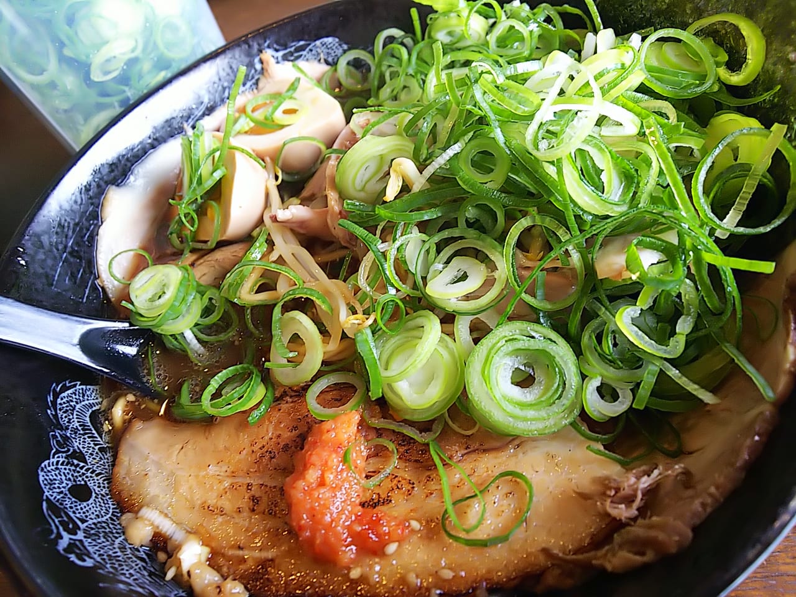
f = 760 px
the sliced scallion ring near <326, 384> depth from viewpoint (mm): 177
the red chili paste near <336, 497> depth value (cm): 15.8
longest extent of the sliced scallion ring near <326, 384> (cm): 1.4
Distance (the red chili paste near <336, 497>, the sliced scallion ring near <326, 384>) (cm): 2.9
